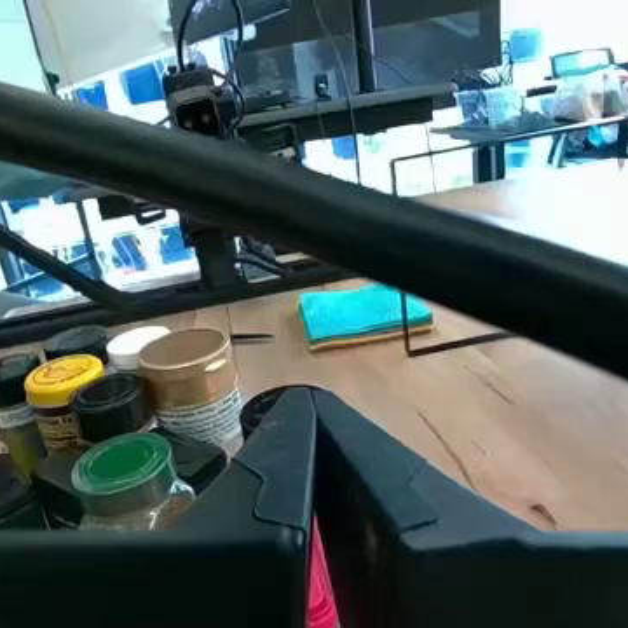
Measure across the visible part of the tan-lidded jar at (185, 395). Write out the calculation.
Real span ≈ 5.4 cm
Edges: (154, 400), (238, 387)
Span in pixels = √((238 - 154)² + (400 - 387)²) = 85 px
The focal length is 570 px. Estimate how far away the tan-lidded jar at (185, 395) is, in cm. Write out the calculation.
Depth = focal length × real span / span in pixels = 570 × 5.4 / 85 = 36.2 cm
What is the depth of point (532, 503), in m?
0.327
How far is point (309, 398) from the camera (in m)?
0.101
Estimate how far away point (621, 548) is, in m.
0.034
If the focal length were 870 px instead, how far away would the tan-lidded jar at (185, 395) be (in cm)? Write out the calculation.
Depth = focal length × real span / span in pixels = 870 × 5.4 / 85 = 55.3 cm
